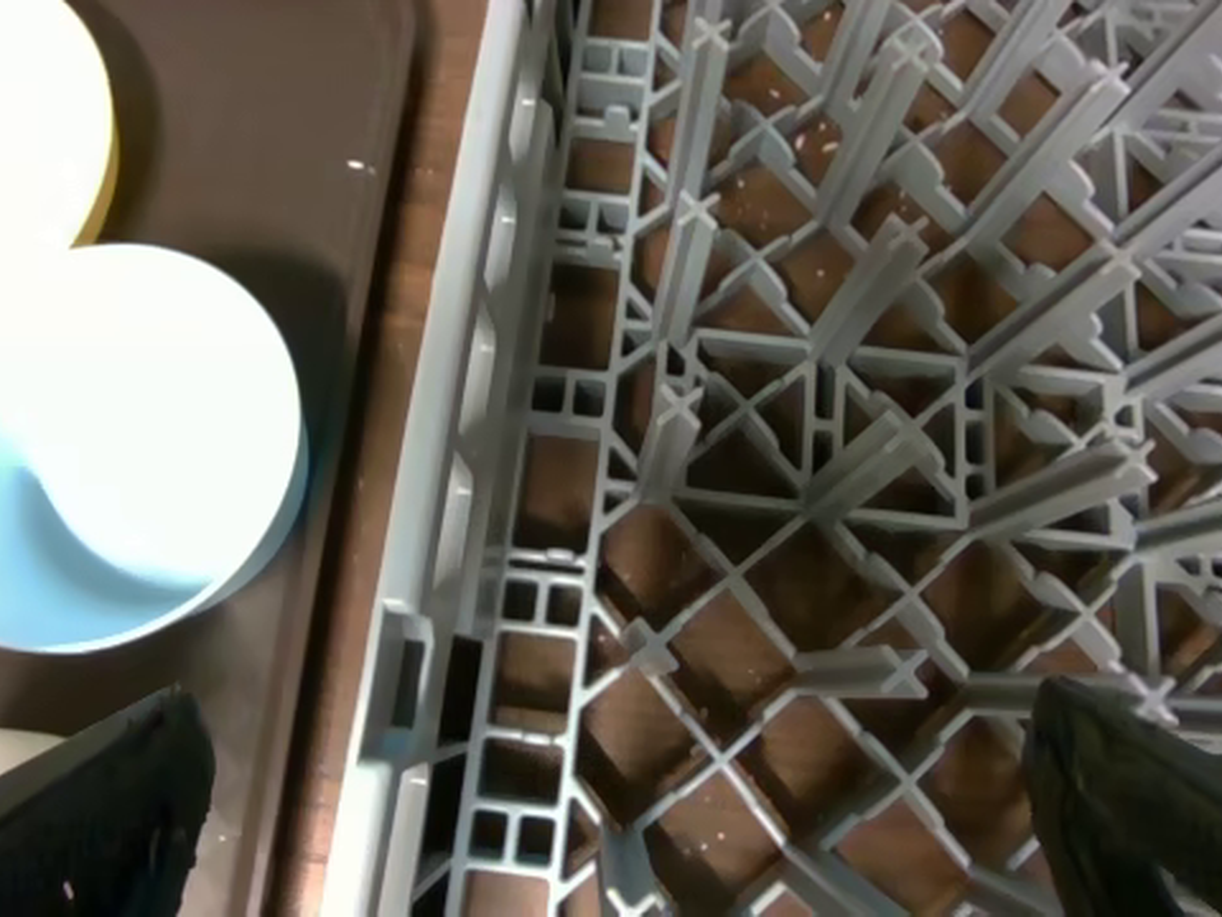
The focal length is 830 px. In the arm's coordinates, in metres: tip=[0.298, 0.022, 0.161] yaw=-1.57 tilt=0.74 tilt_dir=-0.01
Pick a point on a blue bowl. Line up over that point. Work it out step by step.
Blue bowl: pixel (77, 485)
Where the gripper would land: (598, 734)
Error right in the picture ≈ -0.172 m
Error up in the picture ≈ 0.075 m
Picture right, in the arm's axes = (cos(yaw), sin(yaw)) = (cos(-1.57), sin(-1.57)) = (0.001, -1.000)
Picture up, in the arm's axes = (-sin(yaw), cos(yaw)) = (1.000, 0.001)
Move = error right × picture right + error up × picture up = -0.172 × (0.001, -1.000) + 0.075 × (1.000, 0.001) = (0.075, 0.172) m
New position = tip + move = (0.298, 0.022) + (0.075, 0.172) = (0.373, 0.194) m
Length of the move = √(0.075² + 0.172²) = 0.188 m
Already lined up (within 0.02 m)? 0.188 ≥ 0.02, so no
